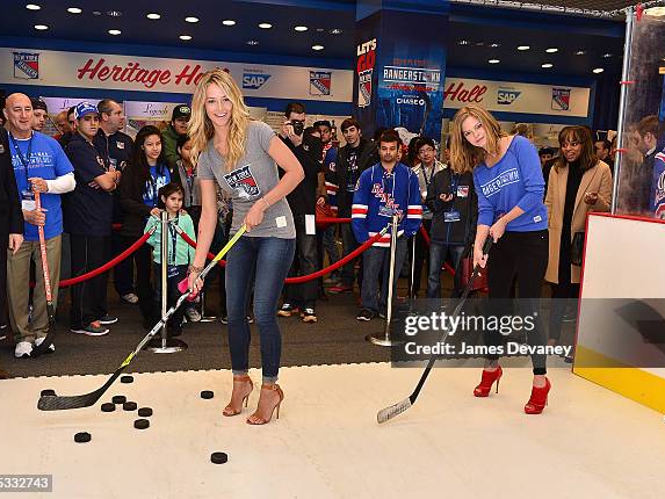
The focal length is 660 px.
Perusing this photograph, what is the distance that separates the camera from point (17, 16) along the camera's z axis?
10.3 metres

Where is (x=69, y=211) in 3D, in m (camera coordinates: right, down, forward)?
(-1.83, -0.26, 4.61)

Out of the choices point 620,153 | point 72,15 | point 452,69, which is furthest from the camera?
point 452,69

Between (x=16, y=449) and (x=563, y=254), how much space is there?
3.72 metres

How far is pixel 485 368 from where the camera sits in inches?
147

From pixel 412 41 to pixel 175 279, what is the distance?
4.50m

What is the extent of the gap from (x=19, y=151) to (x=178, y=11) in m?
6.43

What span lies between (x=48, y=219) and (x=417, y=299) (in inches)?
130

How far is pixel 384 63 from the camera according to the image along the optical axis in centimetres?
767

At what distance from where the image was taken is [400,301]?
605 centimetres

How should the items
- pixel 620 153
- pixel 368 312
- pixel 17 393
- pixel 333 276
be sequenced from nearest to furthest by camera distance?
1. pixel 17 393
2. pixel 620 153
3. pixel 368 312
4. pixel 333 276

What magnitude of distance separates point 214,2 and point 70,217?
5.56m

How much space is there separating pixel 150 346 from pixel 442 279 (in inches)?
158

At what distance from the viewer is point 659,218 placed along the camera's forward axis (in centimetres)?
383

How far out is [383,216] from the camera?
5328 mm

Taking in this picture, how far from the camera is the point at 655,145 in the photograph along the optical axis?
4004 mm

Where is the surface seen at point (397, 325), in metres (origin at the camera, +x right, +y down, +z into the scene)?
(0.50, 0.58, 5.07)

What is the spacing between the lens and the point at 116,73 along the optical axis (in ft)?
41.1

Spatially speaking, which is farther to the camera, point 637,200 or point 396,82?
point 396,82

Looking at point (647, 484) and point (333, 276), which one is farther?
point (333, 276)

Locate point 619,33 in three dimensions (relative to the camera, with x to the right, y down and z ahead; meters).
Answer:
(4.40, -3.32, 10.24)

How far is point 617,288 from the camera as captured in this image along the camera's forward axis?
153 inches

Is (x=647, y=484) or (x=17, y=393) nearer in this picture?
(x=647, y=484)
